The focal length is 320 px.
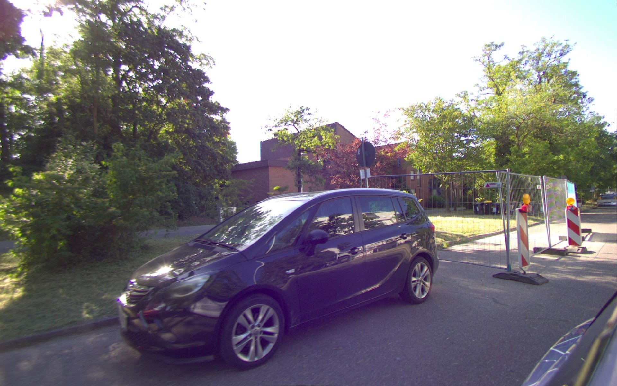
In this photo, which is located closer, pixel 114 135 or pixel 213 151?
pixel 114 135

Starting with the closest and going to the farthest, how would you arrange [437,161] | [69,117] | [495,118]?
[69,117], [495,118], [437,161]

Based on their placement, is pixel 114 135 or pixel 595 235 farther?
pixel 114 135

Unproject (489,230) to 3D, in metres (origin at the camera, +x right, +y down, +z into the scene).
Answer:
(7.78, 1.64, 13.40)

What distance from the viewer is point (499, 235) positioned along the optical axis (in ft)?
39.3

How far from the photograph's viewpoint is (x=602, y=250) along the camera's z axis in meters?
8.24

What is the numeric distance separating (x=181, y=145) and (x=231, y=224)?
16.0 m

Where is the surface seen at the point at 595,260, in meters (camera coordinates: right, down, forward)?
(6.42, 1.50, 7.03)

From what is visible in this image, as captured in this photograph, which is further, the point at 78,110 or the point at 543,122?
the point at 543,122

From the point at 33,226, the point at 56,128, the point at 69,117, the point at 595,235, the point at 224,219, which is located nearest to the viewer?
the point at 224,219

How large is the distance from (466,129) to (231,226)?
25.8 metres

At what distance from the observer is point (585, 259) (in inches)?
283

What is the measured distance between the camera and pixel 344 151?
36.1ft

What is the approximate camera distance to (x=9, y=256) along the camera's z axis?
7.19 meters

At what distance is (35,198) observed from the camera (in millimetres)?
6362

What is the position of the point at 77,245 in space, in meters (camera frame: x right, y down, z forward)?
(-5.24, 1.25, 7.37)

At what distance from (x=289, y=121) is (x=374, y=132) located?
160 inches

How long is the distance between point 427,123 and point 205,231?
26677 millimetres

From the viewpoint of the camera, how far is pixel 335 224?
4.24 meters

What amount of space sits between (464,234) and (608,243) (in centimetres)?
383

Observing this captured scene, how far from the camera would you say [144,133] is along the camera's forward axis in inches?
784

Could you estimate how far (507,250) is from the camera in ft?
28.7

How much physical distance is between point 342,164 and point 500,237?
623 cm
